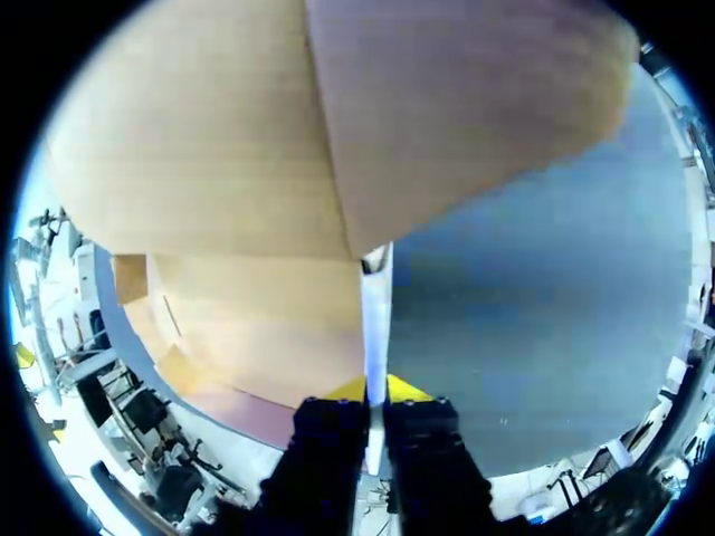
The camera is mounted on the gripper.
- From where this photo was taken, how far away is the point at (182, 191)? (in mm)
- 93 mm
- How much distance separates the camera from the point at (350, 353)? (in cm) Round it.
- 12 cm
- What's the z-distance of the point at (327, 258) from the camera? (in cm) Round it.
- 10 cm
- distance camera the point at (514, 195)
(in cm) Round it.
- 13 cm
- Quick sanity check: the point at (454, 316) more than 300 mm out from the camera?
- nope
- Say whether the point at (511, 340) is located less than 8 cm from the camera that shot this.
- nope
